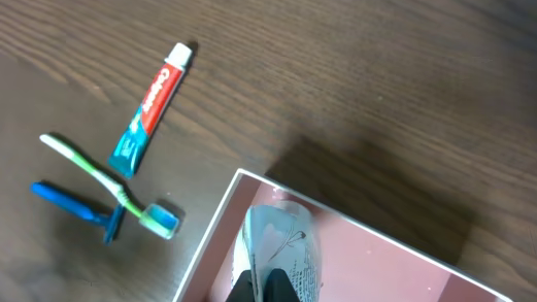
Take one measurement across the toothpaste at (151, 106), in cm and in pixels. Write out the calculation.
Physical size ~ 14.5 cm
Edge pixels: (119, 171), (182, 45)
Apparent size = sqrt((182 - 119)**2 + (171 - 45)**2) = 141 px
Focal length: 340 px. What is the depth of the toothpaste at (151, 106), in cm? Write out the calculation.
Depth = focal length * physical size / apparent size = 340 * 14.5 / 141 = 35.0 cm
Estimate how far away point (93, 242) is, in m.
0.36
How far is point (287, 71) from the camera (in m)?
0.33
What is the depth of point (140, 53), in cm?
36.2
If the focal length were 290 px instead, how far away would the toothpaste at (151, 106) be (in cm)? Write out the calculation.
Depth = focal length * physical size / apparent size = 290 * 14.5 / 141 = 29.8 cm
